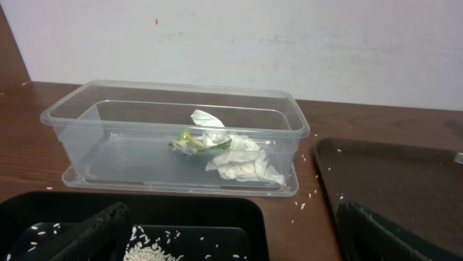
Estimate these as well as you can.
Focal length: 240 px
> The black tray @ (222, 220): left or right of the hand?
Left.
